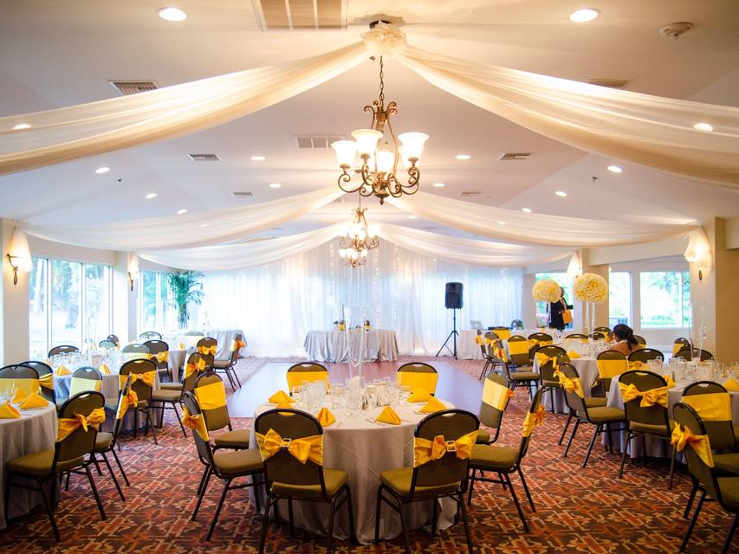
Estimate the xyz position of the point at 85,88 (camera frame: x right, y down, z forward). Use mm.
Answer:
(-2418, -1603, 4839)

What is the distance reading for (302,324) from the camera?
55.1 feet

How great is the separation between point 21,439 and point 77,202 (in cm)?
500

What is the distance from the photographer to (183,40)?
3.98m

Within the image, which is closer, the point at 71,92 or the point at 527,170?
the point at 71,92

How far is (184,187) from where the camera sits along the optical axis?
31.4 ft

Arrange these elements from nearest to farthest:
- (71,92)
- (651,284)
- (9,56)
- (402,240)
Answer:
(9,56) → (71,92) → (402,240) → (651,284)

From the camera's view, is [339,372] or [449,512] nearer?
[449,512]

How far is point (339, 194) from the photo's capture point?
7217 millimetres

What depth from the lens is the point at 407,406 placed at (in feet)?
16.1

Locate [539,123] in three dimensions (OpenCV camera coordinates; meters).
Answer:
(1.02, -0.92, 3.43)

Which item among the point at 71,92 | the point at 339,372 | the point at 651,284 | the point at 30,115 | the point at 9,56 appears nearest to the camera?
the point at 30,115

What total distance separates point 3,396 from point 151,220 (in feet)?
9.15

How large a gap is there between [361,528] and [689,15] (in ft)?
13.4

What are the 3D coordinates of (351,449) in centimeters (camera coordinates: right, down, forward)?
(-13, 127, 418)

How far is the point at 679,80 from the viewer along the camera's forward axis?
15.6ft

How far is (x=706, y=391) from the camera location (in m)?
4.82

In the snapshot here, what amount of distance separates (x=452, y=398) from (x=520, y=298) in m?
8.17

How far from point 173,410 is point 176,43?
21.3 ft

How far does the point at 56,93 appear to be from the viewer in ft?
16.1

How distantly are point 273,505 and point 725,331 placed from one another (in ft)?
26.3

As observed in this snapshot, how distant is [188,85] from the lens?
338cm

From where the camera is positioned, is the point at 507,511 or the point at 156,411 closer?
the point at 507,511
